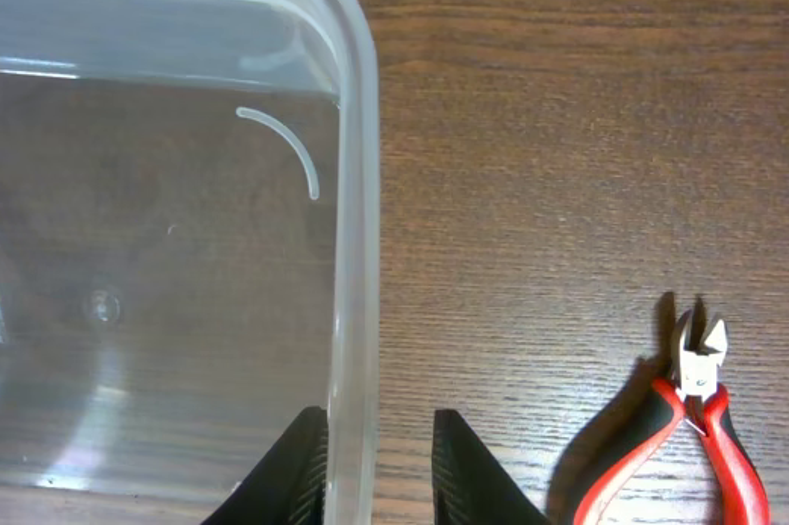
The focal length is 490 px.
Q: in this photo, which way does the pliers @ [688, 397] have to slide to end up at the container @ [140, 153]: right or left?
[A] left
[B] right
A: A
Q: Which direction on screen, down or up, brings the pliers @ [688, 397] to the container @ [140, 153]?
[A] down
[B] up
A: B
